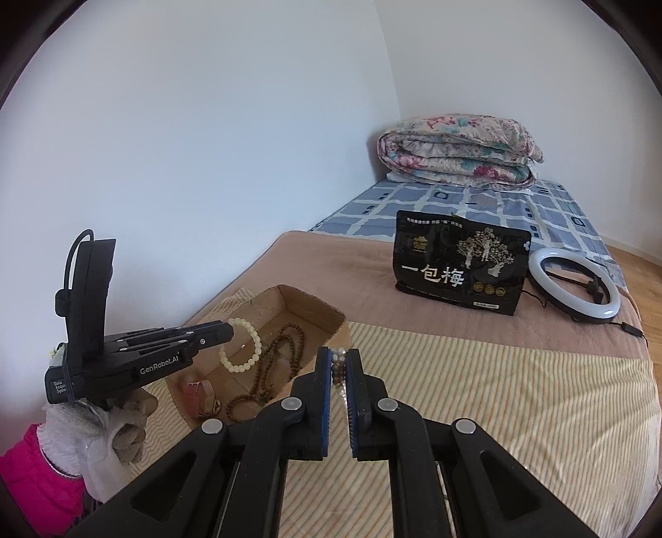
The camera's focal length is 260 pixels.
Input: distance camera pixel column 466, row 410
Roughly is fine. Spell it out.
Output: Twenty-six centimetres.
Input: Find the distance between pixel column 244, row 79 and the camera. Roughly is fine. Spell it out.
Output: Forty-seven centimetres.
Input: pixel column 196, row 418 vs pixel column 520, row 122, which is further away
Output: Pixel column 520, row 122.
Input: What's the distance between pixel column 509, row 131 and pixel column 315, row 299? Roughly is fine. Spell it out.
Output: Ninety-nine centimetres.
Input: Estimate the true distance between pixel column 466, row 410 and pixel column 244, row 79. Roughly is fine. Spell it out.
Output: Eighty-four centimetres.
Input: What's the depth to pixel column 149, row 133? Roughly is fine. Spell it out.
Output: Thirty-four centimetres.
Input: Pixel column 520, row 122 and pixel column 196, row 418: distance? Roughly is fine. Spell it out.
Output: One hundred seventy-six centimetres.
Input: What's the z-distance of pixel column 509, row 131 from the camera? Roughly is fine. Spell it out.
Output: Sixty-eight centimetres.
